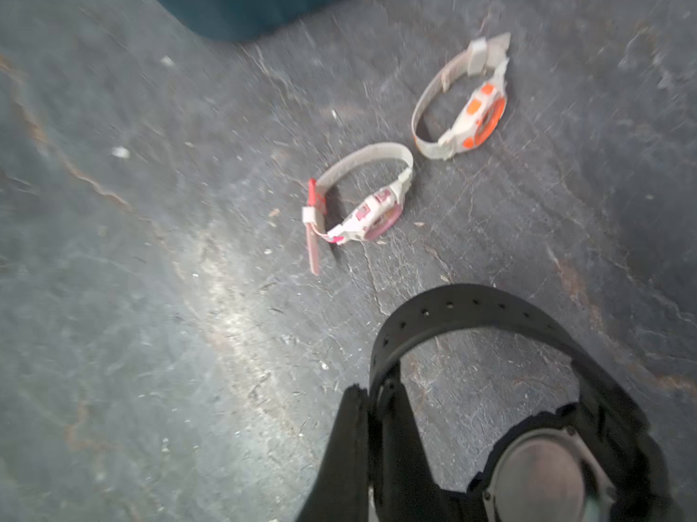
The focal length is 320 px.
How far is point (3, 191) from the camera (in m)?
0.19
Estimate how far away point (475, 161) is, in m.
0.19
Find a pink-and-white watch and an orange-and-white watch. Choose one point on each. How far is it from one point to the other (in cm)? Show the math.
Pink-and-white watch: at (370, 220), depth ≈ 15.5 cm
Orange-and-white watch: at (483, 56), depth ≈ 17.3 cm
Difference across the image ≈ 10.5 cm
Depth difference = 17.3 - 15.5 = 1.8 cm
Distance = sqrt(difference across the image^2 + depth difference^2) = sqrt(10.5^2 + 1.8^2) = 10.7 cm
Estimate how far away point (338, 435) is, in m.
0.07
